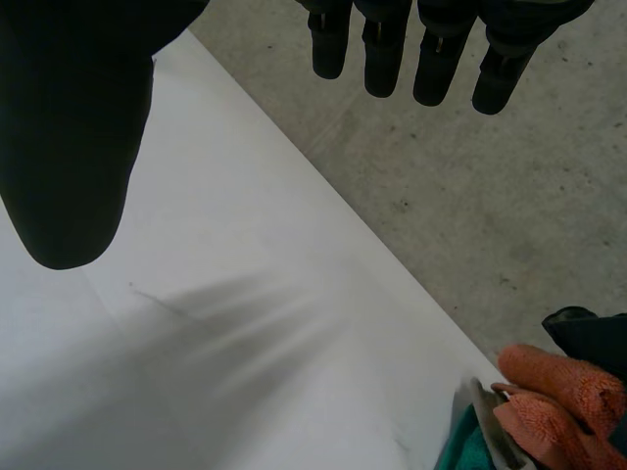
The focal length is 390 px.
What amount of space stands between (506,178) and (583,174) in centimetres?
10.2

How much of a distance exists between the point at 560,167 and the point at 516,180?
0.061 m

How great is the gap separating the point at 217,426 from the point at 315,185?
496mm

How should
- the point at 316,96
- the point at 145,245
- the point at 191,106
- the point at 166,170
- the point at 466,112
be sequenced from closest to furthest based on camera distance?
the point at 145,245 → the point at 166,170 → the point at 191,106 → the point at 466,112 → the point at 316,96

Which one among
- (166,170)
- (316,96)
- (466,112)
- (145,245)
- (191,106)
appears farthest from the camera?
(316,96)

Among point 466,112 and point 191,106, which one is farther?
point 466,112

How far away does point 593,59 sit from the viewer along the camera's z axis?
54.6 centimetres

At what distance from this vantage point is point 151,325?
0.742ft

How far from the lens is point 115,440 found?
0.557ft

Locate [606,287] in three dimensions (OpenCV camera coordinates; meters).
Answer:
(0.432, 0.081, 0.557)

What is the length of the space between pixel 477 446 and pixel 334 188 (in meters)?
0.516

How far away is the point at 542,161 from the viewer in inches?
22.93

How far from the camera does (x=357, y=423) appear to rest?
0.942 feet

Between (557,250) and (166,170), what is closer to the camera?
(166,170)

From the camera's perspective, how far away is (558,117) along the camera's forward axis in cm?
56.9

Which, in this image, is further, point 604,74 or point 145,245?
point 604,74

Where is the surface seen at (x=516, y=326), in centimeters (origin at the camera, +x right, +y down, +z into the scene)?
(33.0, 15.2, 61.3)

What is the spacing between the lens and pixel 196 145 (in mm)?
440

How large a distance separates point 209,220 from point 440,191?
1.440ft

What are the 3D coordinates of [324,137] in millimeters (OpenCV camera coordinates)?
(28, -180, 739)

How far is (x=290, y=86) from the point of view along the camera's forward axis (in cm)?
76.4

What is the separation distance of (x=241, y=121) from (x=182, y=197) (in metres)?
0.314

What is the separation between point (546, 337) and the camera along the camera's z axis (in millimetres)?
595
